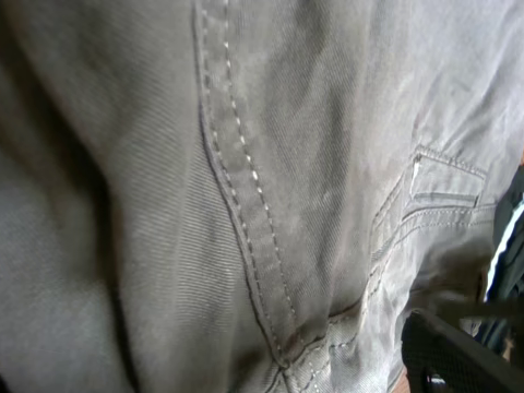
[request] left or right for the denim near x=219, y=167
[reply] left
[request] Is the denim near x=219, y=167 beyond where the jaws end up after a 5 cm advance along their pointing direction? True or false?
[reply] false
